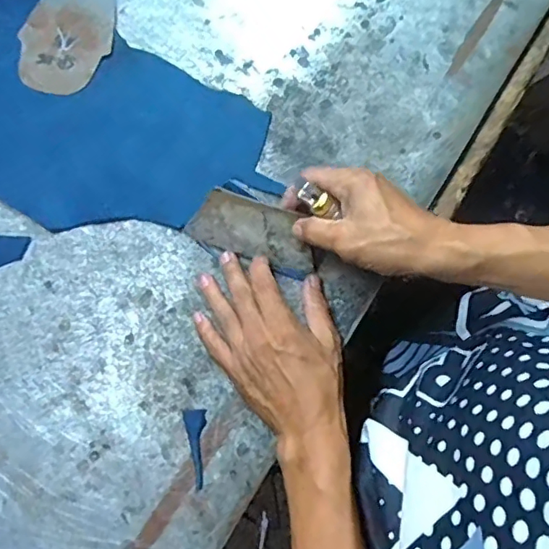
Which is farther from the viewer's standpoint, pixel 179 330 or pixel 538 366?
pixel 179 330

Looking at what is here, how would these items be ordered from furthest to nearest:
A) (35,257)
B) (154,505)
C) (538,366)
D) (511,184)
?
(511,184), (35,257), (154,505), (538,366)

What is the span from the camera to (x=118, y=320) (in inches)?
19.06

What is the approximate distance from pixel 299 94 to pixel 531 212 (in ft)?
4.017

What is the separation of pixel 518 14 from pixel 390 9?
4.90 inches

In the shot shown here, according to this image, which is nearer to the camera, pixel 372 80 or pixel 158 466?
pixel 158 466

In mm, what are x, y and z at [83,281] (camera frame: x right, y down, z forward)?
(-169, 6, 491)

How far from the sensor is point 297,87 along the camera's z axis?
20.77 inches

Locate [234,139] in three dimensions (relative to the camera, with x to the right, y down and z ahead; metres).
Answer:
(-0.038, -0.128, 0.518)

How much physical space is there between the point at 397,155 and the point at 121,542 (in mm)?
406

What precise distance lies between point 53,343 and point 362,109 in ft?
1.160

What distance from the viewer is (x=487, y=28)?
0.531m

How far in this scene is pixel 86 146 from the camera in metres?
0.515

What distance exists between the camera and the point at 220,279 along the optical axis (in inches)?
19.43

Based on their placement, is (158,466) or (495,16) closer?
(158,466)

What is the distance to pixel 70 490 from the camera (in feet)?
1.490

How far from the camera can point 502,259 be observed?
0.361 meters

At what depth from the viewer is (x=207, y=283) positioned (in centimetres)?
47.7

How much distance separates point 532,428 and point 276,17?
17.87 inches

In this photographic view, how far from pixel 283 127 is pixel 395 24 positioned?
157 millimetres

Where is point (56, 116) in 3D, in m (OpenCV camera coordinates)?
(-0.208, -0.150, 0.523)

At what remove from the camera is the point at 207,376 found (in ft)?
1.549

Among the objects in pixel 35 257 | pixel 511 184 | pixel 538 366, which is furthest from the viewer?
pixel 511 184
